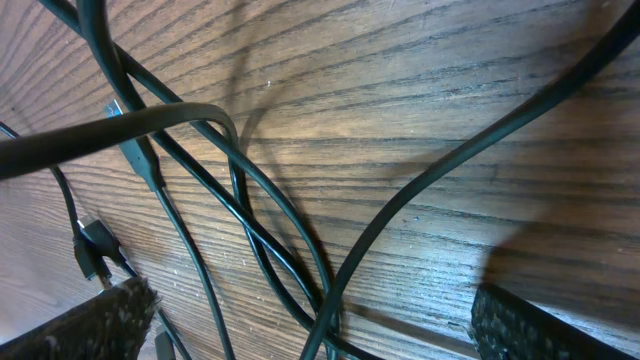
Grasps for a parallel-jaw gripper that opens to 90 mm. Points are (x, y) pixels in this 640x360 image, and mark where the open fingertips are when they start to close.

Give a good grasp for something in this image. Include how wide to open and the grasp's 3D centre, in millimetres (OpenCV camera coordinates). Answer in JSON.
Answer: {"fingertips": [[322, 252], [376, 289]], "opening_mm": 24, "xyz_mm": [12, 35, 122]}

